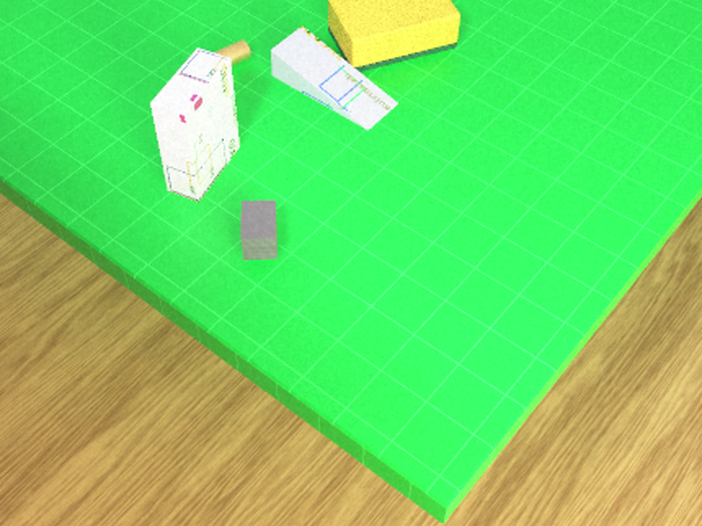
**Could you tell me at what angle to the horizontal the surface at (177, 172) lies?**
90 deg

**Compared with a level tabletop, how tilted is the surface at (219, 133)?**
90 deg

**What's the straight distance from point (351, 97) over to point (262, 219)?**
17.6 cm

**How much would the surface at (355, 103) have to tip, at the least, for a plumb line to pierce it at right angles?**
15 deg

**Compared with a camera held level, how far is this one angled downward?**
52 deg

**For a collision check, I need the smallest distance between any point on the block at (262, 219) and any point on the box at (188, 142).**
4.4 cm

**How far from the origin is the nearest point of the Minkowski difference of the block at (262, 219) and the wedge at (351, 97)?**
13.0 cm

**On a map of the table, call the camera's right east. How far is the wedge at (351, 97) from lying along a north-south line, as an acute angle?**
53 deg

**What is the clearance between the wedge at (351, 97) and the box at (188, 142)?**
8.7 cm

